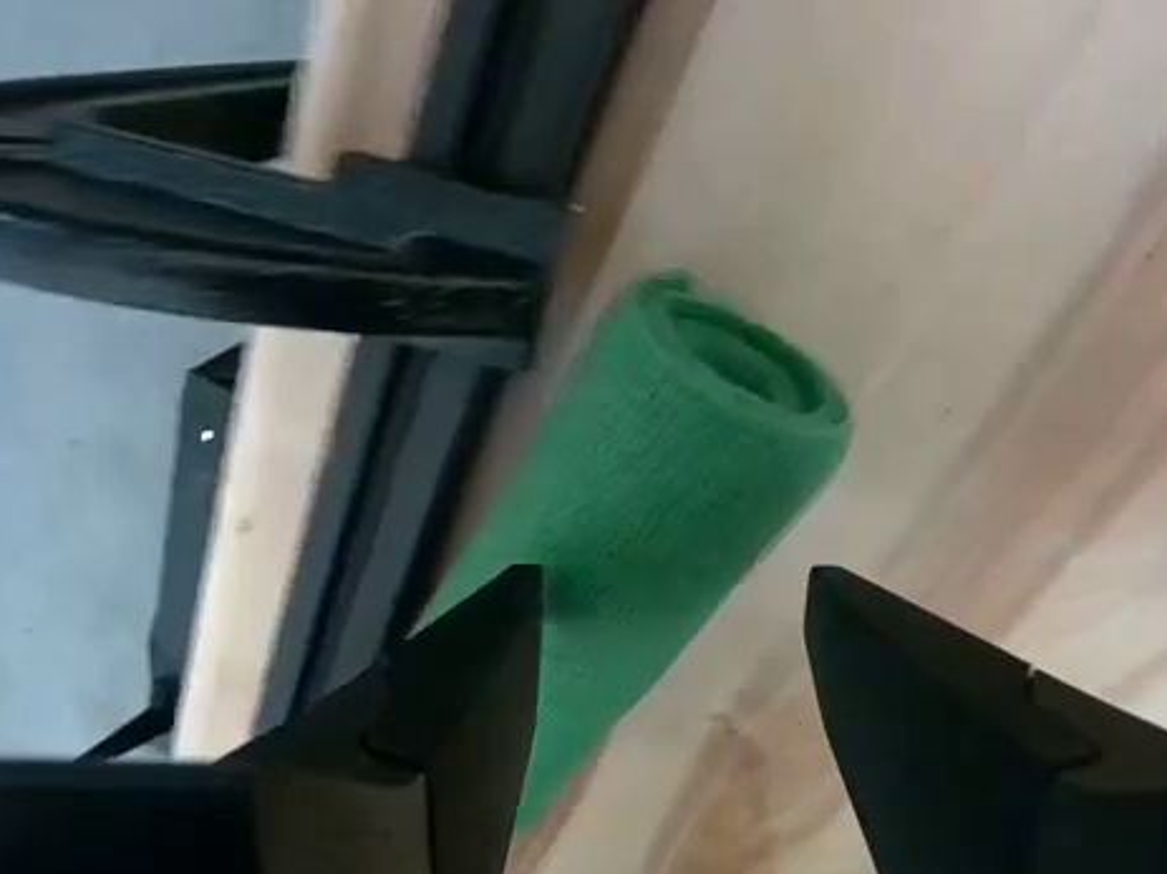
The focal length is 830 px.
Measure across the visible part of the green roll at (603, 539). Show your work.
Actual size ≈ 3.3 cm
Endpoints: (520, 469), (702, 624)
Size in pixels = √((702 − 520)² + (624 − 469)²) = 239 px
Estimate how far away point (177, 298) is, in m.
0.086
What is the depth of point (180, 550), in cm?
65.2
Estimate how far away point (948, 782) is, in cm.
7.1
